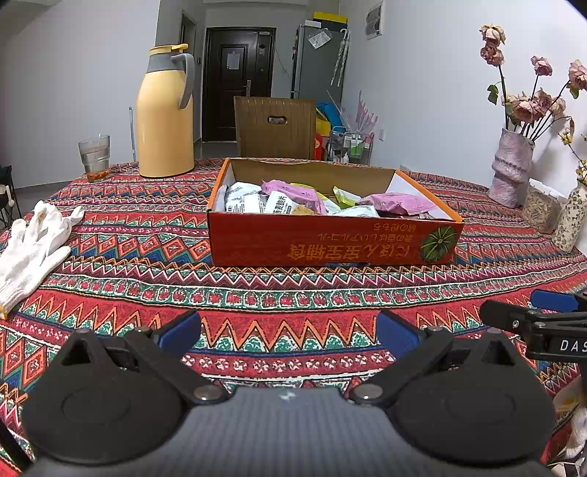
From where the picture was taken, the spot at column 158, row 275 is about 28.0 cm away.
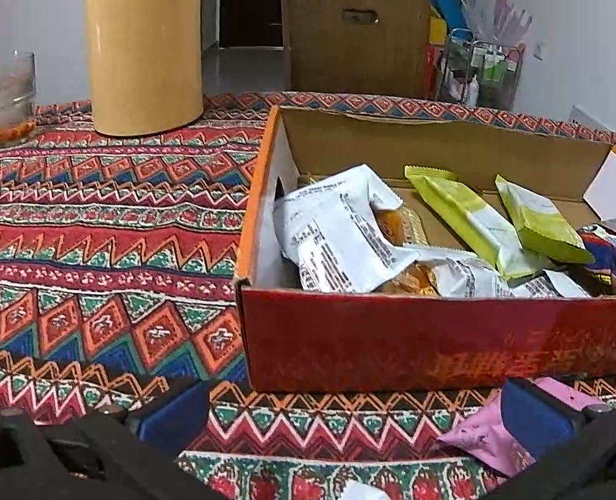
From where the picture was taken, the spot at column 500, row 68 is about 171.5 cm away.
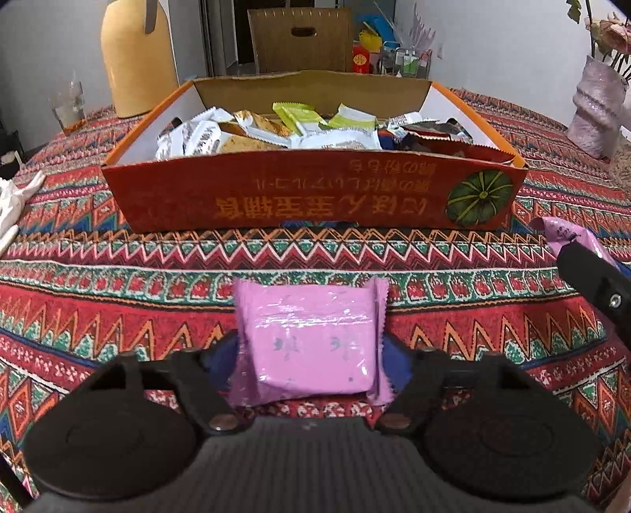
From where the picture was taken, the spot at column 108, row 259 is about 20.1 cm away.
